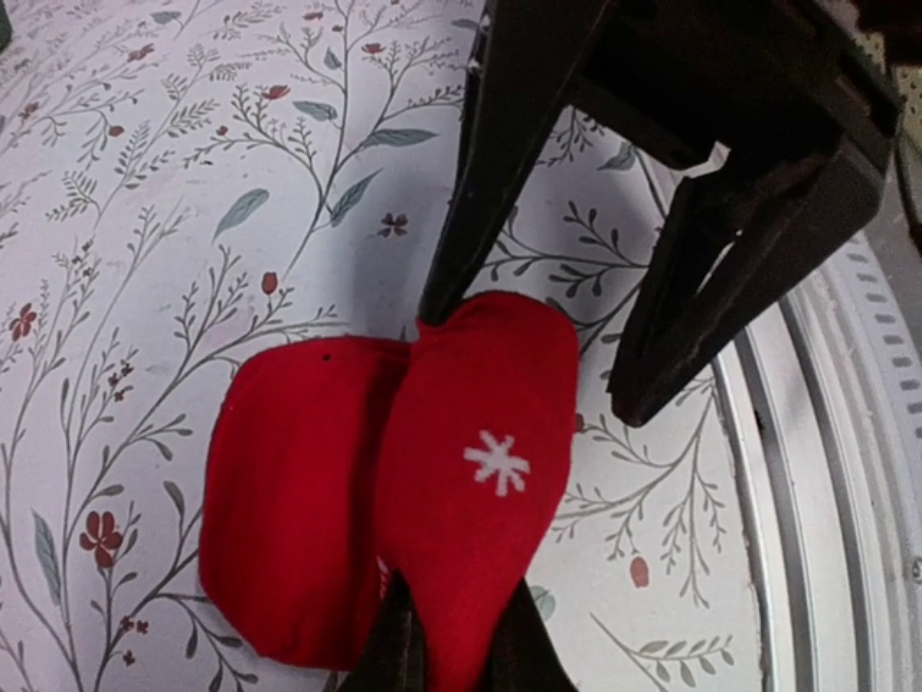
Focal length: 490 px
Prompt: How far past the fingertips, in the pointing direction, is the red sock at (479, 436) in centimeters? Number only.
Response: 0.7

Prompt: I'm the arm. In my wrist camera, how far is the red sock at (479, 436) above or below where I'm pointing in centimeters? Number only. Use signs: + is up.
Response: 3.5

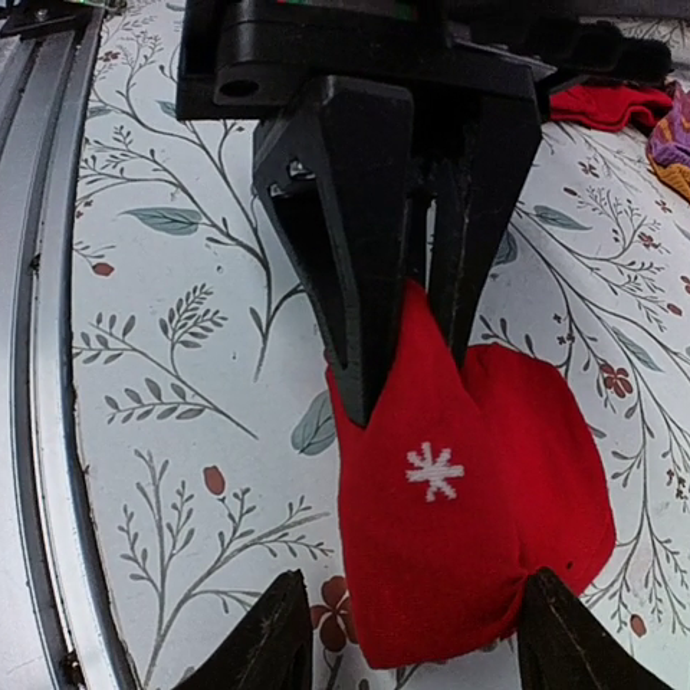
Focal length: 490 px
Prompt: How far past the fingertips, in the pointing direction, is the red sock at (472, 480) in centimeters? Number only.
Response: 1.4

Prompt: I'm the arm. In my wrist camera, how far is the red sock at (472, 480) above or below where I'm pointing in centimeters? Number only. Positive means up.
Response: 2.0

